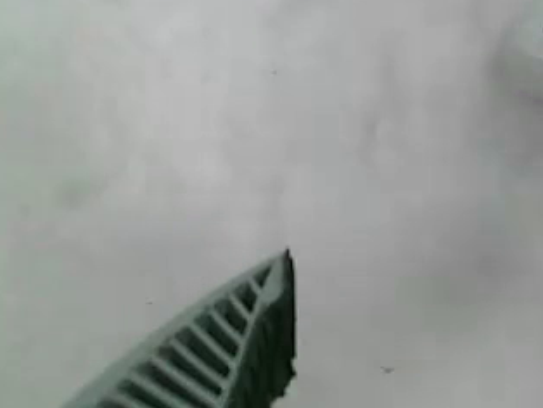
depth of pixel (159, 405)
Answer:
9.7 centimeters
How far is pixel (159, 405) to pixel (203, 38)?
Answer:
11.8 centimeters
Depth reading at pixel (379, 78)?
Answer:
17.9 centimeters
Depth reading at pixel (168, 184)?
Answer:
19.1 centimeters
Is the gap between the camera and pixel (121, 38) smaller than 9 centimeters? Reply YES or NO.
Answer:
NO
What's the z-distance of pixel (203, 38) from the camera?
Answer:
19.6 centimeters
